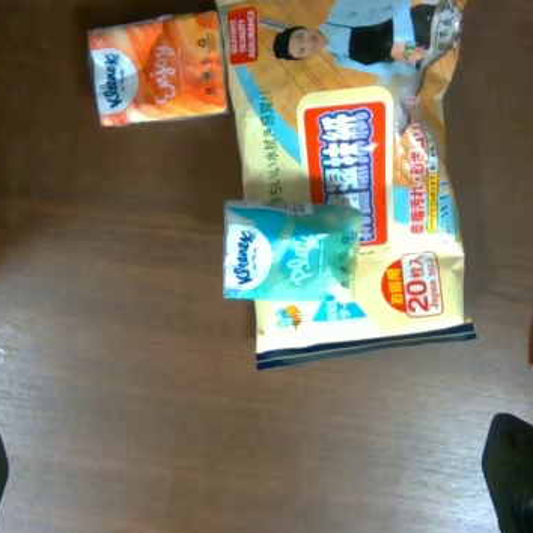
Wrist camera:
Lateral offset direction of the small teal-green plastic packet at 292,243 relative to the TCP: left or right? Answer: right
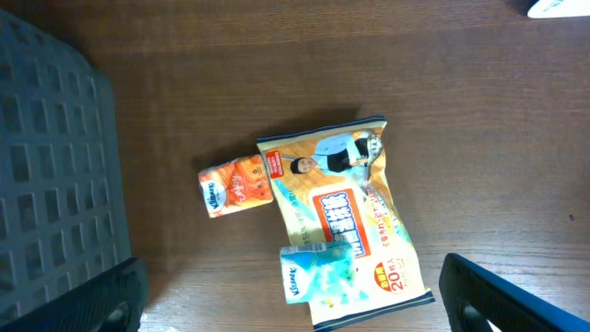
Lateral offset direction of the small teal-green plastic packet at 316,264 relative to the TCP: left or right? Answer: right
